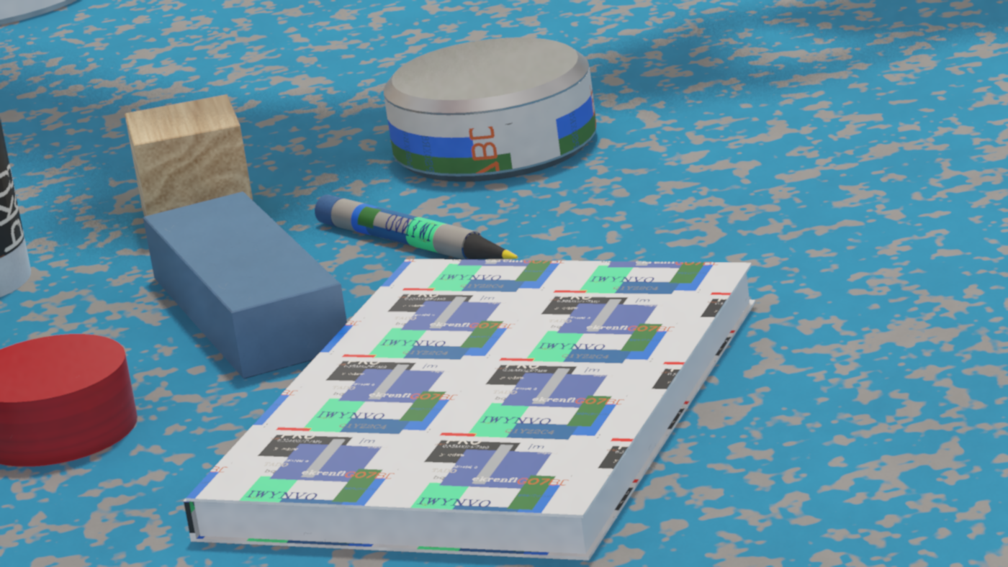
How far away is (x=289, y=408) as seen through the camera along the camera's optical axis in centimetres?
99.9

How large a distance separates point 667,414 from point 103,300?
27.1 centimetres

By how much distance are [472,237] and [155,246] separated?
0.398ft

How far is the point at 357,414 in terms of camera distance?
98.8 cm

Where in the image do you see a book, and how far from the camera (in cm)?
[479,409], 97.9 cm

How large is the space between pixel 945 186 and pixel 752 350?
0.513ft

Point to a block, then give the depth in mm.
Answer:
(187, 153), 1193 mm

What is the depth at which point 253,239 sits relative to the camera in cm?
111.9

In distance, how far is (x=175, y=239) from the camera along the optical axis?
3.705 ft

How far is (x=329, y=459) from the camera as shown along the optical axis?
0.958m

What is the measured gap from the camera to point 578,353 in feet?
3.315

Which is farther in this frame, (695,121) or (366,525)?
(695,121)

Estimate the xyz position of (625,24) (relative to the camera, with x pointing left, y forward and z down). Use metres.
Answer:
(-0.056, 1.391, -0.119)

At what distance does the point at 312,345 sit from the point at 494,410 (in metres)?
0.116

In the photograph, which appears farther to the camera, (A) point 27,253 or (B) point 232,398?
(A) point 27,253

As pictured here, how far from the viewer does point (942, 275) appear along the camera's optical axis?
3.515 feet

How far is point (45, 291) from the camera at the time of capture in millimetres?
1170

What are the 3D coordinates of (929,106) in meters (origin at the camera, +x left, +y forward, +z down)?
(-0.173, 1.235, -0.072)

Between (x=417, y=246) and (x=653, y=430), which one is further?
(x=417, y=246)
